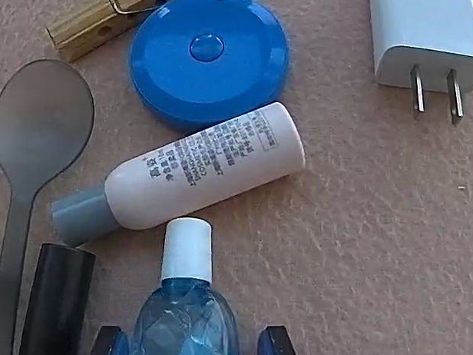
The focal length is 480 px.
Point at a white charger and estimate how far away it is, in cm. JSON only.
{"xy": [429, 42], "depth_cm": 11.8}
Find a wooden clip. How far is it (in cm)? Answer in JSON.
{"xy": [118, 11], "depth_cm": 14.7}
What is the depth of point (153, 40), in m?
0.140
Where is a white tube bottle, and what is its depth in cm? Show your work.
Position in the image: (242, 153)
Edge pixels: (55, 228), (297, 131)
Span in pixels = sqrt((297 - 55)**2 + (228 - 131)**2) = 261 px
Physical span ~ 7.1 cm
Distance from the camera = focal length * physical span / span in pixels = 480 * 7.1 / 261 = 13.1 cm
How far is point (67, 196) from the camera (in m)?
0.131
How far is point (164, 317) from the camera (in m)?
0.116
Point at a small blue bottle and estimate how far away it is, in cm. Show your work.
Position in the image: (186, 347)
Edge pixels: (136, 321), (235, 323)
Span in pixels = sqrt((235 - 136)**2 + (323 - 321)**2) = 99 px
Physical span ~ 2.5 cm
Distance from the camera = focal length * physical span / span in pixels = 480 * 2.5 / 99 = 12.1 cm
